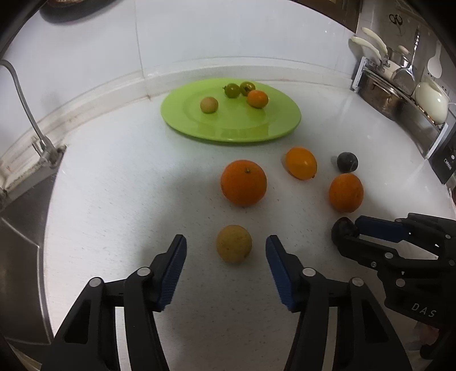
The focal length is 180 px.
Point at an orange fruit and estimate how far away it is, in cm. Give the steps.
Location: (242, 181)
Edges: (243, 159), (243, 206)
Apparent span = 206 − 159 = 47 px
True span ≈ 3.9 cm
Distance = focal length × true span ÷ apparent span = 180 × 3.9 ÷ 47 = 14.9 cm
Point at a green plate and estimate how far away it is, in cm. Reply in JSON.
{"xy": [239, 123], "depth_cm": 22.9}
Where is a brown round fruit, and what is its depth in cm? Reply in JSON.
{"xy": [208, 104], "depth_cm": 22.8}
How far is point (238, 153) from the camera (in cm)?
19.9
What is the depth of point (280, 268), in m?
0.082
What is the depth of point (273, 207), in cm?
15.9
